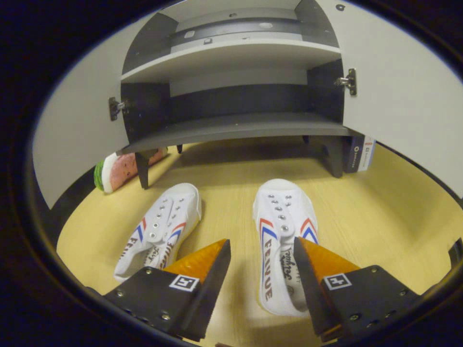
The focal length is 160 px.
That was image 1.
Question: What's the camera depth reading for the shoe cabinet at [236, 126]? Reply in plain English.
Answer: The camera is 280 mm from the shoe cabinet at [236, 126].

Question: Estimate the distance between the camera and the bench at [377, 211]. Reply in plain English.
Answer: It's 170 mm away.

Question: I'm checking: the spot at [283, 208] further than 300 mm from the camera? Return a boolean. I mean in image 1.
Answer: false

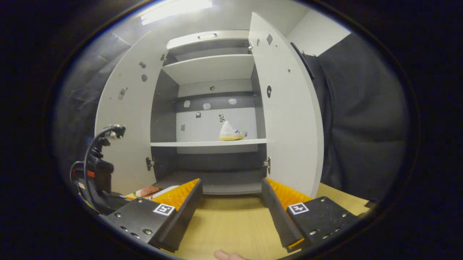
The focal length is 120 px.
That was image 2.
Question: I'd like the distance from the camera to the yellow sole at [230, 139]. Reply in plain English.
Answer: It's about 400 mm away.

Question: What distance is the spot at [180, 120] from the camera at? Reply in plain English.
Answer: I'd say 679 mm.

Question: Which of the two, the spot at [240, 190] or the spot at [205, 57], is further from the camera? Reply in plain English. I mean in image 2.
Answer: Looks like the spot at [205, 57].

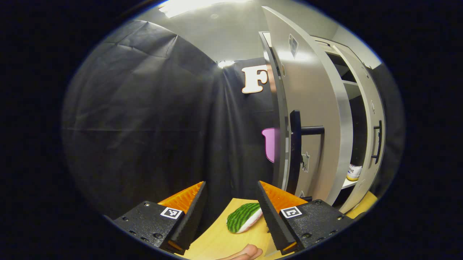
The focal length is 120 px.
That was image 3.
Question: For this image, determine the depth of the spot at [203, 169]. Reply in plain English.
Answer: It's 587 mm away.

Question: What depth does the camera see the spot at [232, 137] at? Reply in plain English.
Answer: About 789 mm.

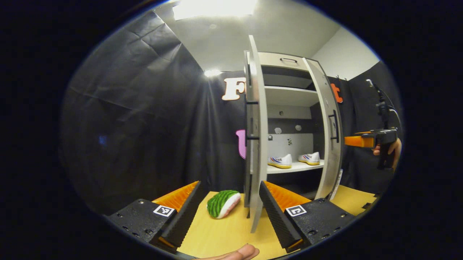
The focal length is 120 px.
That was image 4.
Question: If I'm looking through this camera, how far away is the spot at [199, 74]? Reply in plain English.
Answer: 905 mm from the camera.

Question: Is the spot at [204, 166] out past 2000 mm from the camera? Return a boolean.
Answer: false

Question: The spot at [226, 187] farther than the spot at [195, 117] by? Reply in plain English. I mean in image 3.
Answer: Around 130 mm, I think.

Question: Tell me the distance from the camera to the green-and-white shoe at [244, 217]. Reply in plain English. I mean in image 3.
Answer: Somewhere near 395 mm.

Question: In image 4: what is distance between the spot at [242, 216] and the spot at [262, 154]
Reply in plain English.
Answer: They're about 472 mm apart.

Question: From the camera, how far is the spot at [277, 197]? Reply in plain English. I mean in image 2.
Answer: Close to 91 mm.

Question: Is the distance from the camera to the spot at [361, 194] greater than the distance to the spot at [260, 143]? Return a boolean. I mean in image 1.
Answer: false

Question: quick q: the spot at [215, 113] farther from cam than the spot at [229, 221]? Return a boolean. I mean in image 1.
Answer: true

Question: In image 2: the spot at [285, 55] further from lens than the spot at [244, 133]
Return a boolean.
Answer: false

